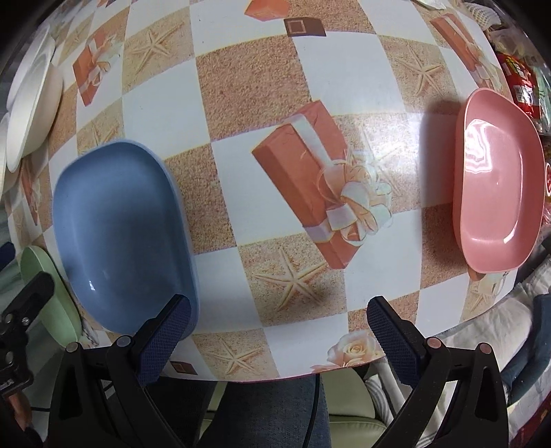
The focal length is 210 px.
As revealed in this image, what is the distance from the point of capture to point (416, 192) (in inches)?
4.65

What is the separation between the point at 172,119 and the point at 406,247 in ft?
0.597

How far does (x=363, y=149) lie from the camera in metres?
0.113

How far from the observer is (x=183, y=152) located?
0.118m

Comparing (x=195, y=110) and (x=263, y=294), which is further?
(x=263, y=294)

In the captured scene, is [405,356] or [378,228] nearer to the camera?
[405,356]

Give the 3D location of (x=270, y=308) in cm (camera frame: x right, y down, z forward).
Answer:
(-0.5, 5.4, 15.0)

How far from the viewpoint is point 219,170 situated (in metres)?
0.121

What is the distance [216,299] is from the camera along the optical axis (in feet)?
0.491

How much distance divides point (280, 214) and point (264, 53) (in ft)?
0.345

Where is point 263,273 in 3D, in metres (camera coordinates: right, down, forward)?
(-0.009, 0.026, 0.142)

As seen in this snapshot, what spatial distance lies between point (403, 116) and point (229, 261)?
15.0 centimetres

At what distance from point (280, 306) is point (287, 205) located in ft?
0.240

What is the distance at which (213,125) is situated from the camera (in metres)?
0.113

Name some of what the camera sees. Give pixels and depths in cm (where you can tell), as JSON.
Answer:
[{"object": "table", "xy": [276, 103], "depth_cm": 10.7}, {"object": "blue plate", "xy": [124, 234]}, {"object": "green plate", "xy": [62, 315]}, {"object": "pink plate", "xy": [499, 179]}]

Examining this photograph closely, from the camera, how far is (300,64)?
3.82 inches

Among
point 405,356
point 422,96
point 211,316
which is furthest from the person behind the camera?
point 211,316

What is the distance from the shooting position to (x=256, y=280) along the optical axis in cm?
14.3
